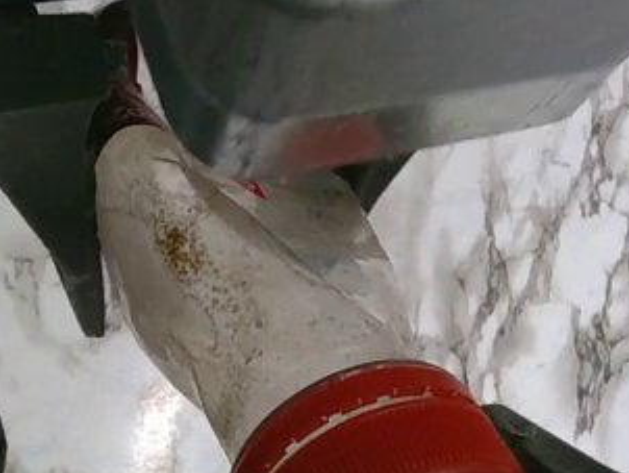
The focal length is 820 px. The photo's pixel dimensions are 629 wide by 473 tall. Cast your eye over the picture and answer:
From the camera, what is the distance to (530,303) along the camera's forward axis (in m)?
0.445

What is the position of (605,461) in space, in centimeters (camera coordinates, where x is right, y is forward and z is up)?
(16.4, 46.0, -12.7)

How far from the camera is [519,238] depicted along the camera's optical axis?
0.443 metres

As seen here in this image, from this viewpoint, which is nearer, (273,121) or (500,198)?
(273,121)

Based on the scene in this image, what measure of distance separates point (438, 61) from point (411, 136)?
0.011m

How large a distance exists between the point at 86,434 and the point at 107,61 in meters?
0.306

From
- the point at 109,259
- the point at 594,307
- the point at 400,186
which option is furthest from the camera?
the point at 594,307

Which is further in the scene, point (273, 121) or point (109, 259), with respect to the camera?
point (109, 259)

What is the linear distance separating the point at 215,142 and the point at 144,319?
84mm

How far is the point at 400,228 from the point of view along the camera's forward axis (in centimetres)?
42.3

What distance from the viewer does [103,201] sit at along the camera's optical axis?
15.0 centimetres

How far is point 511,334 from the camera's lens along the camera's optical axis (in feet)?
1.450

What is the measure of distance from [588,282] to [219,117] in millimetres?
426

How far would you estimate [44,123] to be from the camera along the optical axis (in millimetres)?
116

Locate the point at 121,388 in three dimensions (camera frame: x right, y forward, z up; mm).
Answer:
(-92, 382, -73)

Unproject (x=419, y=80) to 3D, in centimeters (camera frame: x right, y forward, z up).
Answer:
(0.8, 6.1, 1.1)

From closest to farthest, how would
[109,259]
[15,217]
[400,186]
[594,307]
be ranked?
[109,259] < [15,217] < [400,186] < [594,307]

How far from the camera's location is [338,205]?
6.82 inches

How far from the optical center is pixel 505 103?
2.77 inches

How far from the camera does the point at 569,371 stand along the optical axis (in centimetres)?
45.2

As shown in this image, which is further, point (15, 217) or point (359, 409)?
point (15, 217)

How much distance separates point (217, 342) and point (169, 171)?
0.109ft

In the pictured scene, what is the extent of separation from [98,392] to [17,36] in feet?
0.995
